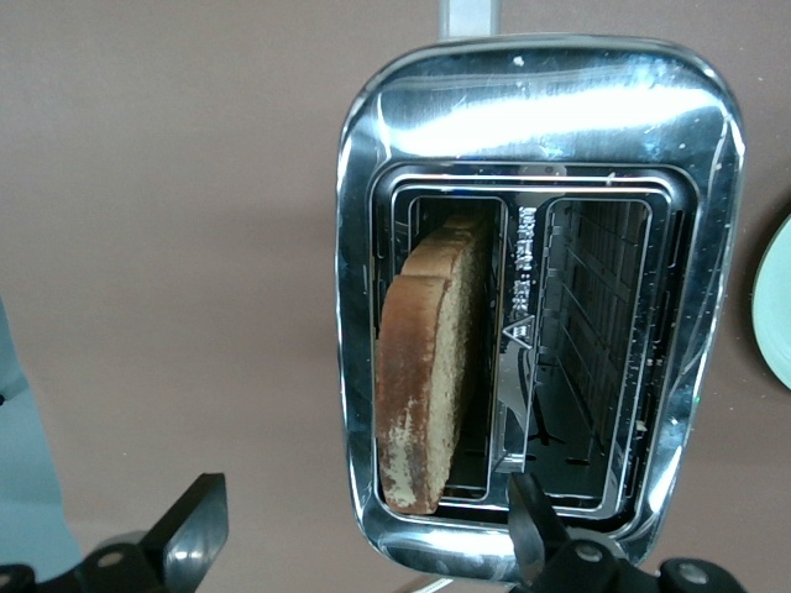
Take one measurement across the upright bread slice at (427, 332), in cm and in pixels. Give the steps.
Real size ~ 11.9 cm
Edge pixels: (395, 510), (449, 218)
Size in pixels = sqrt((449 - 395)**2 + (510 - 218)**2) = 297 px
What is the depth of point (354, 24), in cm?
33.1
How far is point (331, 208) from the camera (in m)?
0.373
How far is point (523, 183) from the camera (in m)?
0.174
